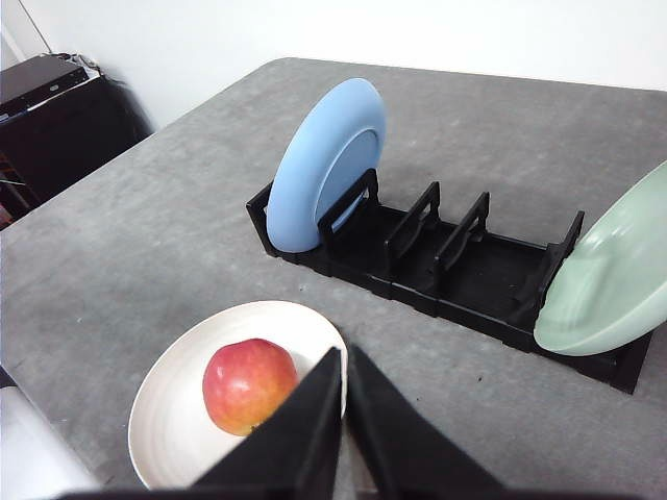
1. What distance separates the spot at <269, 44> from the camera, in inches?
42.1
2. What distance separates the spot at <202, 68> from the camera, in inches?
50.6
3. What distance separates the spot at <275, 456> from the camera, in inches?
2.9
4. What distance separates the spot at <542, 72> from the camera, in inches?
29.2
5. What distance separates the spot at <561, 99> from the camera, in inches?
27.3
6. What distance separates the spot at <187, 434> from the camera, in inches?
16.4
